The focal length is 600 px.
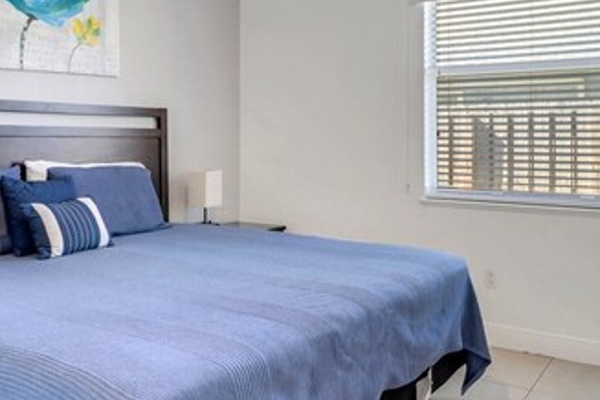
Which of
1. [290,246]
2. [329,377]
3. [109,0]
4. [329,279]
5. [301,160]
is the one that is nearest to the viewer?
[329,377]

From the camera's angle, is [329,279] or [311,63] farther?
[311,63]

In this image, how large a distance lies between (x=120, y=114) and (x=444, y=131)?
1910 mm

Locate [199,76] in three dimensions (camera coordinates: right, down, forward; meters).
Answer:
(-0.67, -0.84, 4.06)

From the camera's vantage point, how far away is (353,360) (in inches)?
69.4

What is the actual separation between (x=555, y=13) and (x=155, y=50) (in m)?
2.36

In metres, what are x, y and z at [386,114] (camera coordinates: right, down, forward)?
(0.54, -0.53, 3.68)

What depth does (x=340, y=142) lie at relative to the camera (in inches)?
153

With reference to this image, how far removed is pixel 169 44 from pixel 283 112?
864 millimetres

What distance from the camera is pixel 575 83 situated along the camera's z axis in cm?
306

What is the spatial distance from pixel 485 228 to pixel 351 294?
170 cm

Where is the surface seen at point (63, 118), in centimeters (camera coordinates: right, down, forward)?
(-126, -44, 331)

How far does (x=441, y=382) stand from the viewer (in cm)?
240

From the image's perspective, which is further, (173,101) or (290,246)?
(173,101)

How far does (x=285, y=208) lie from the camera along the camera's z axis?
13.7 ft

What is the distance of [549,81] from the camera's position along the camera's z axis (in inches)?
124

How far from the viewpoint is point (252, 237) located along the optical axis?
9.97 ft

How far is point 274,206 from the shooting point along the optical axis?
425 centimetres

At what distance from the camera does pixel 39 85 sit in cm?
318

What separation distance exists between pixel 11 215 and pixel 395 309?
5.58 ft

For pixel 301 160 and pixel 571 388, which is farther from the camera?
pixel 301 160

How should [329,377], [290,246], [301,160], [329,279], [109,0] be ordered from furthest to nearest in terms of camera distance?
[301,160], [109,0], [290,246], [329,279], [329,377]

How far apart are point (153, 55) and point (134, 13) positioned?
27 cm
